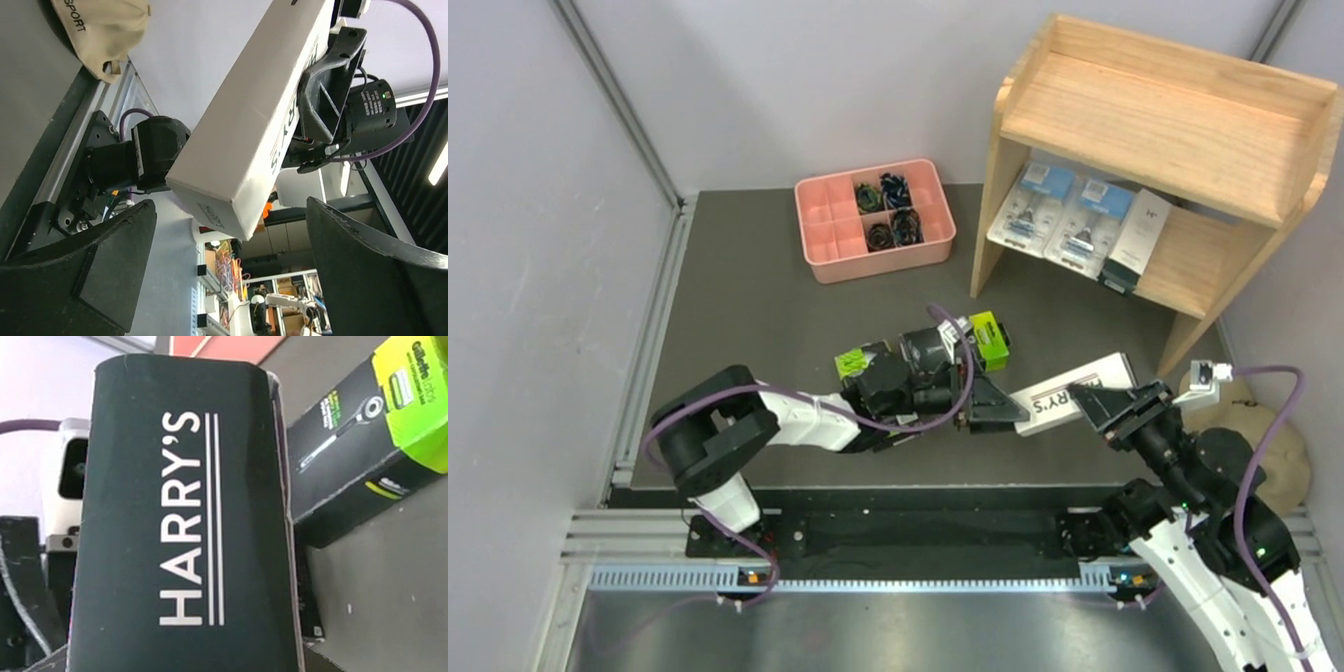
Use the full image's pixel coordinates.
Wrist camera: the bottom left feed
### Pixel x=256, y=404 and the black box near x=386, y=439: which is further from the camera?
the black box near x=386, y=439

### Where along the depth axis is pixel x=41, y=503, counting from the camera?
around 0.944 m

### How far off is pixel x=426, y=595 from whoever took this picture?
around 0.375 m

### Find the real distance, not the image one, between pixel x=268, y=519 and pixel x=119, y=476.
around 0.024 m

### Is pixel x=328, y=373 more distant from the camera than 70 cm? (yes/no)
no

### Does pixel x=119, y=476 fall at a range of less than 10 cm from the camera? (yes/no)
yes

